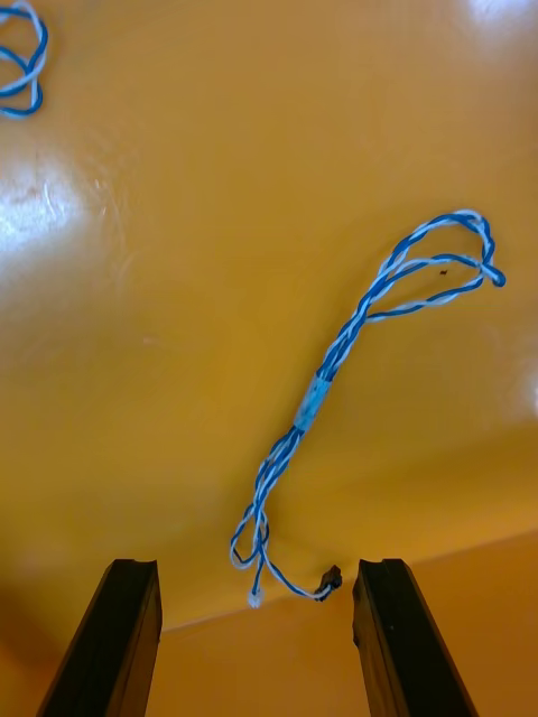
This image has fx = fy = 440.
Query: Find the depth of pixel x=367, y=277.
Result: 5.0 in
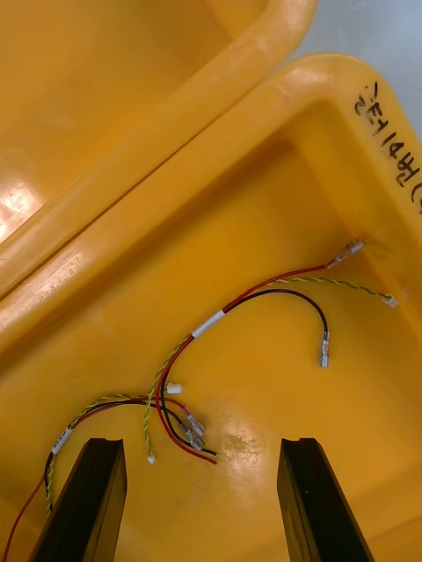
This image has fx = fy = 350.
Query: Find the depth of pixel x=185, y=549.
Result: 10.2 in
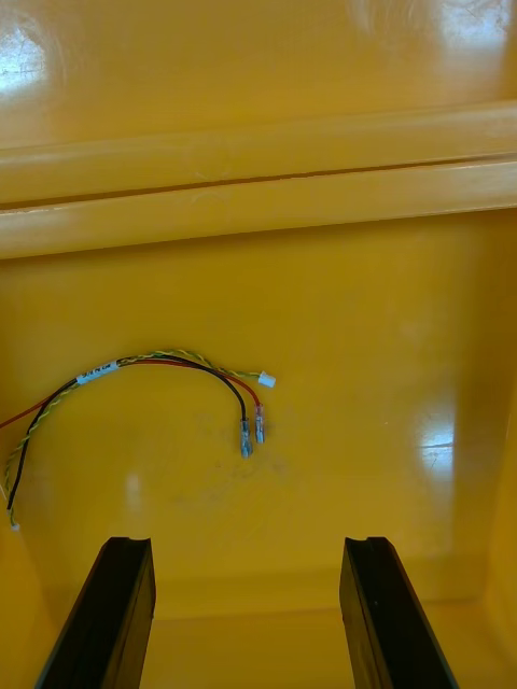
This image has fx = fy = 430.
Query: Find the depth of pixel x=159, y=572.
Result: 11.1 in
